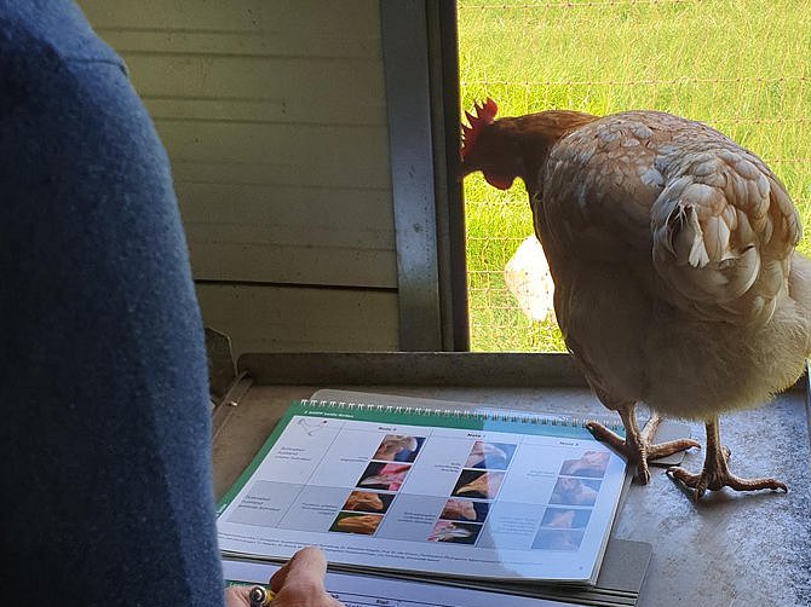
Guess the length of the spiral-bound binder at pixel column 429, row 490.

~0.29m

